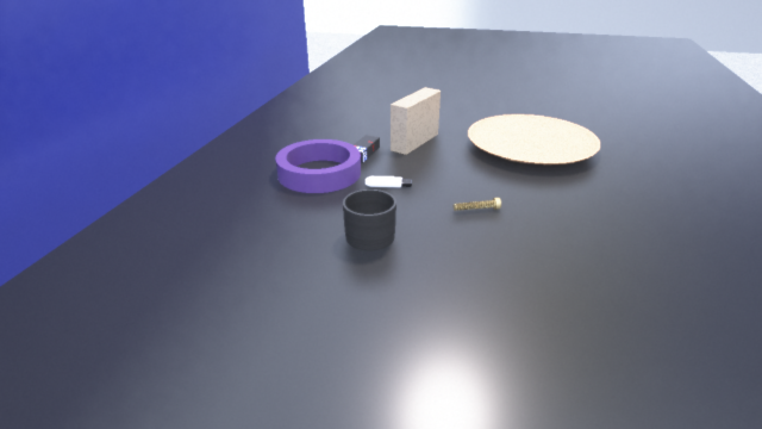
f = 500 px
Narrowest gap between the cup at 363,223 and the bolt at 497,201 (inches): 3
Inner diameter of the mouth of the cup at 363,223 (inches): 2
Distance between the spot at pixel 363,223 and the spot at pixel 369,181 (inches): 5
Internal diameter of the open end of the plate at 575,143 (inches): 6
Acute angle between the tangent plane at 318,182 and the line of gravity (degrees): 0
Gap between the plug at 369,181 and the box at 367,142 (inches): 2
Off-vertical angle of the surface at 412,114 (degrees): 0
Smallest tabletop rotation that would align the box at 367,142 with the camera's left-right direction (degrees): 66
